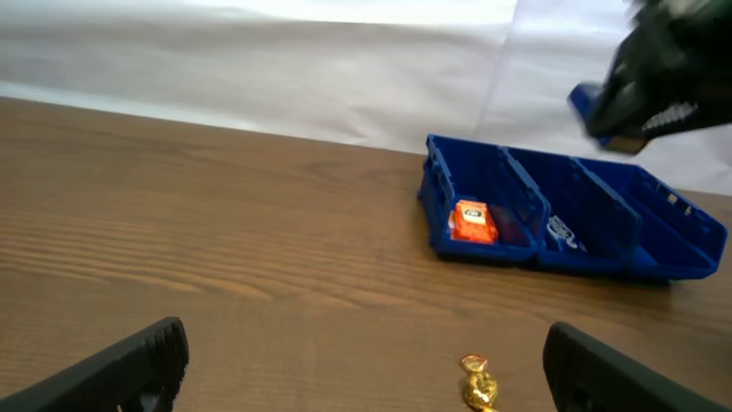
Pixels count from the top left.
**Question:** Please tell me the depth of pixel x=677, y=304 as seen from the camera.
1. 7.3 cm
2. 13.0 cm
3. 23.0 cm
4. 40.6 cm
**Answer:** 4. 40.6 cm

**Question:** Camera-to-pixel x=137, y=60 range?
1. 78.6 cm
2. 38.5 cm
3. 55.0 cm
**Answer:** 3. 55.0 cm

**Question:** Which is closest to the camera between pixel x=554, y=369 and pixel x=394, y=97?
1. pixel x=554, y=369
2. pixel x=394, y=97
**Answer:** 1. pixel x=554, y=369

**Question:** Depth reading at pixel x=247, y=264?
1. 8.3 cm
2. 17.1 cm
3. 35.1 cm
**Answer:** 3. 35.1 cm

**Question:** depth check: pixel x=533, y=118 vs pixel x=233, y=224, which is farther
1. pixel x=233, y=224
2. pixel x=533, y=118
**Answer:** 2. pixel x=533, y=118

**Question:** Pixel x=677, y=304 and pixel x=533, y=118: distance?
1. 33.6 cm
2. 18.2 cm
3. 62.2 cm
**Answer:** 1. 33.6 cm

